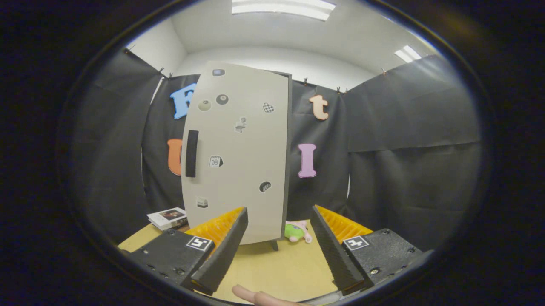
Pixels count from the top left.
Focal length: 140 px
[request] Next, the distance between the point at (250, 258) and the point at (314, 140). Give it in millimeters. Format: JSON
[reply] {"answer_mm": 1045}
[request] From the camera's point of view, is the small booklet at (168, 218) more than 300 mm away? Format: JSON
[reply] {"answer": true}
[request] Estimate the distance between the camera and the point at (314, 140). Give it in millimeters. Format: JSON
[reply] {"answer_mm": 1120}
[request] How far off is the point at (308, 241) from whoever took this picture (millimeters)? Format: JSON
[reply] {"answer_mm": 611}
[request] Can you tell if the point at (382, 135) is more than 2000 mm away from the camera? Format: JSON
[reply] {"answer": false}
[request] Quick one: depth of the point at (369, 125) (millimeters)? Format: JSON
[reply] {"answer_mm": 942}
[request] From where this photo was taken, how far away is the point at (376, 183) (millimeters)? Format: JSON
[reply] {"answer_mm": 857}
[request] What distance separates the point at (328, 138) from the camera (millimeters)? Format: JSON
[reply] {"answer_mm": 1151}
